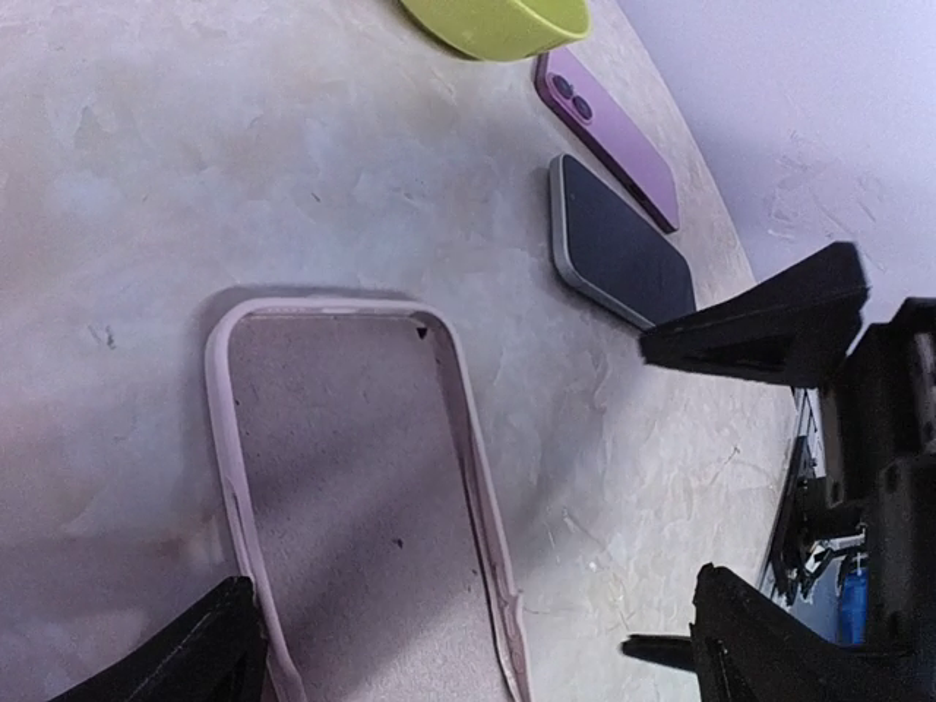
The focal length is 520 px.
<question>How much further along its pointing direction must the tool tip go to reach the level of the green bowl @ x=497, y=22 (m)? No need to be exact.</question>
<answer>0.15 m.</answer>
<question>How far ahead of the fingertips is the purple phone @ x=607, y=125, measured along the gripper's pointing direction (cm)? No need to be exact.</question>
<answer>27 cm.</answer>
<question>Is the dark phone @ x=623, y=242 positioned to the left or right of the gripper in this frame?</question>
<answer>Right.</answer>
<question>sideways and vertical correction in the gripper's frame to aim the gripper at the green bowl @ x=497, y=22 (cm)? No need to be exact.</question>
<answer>1 cm to the right, 13 cm up.</answer>
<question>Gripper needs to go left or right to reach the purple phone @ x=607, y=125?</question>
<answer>Right.</answer>
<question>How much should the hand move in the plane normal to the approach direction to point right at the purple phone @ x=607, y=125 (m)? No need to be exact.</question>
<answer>0.09 m to the right, 0.08 m up.</answer>
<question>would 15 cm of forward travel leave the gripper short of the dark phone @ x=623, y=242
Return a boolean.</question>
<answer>True</answer>
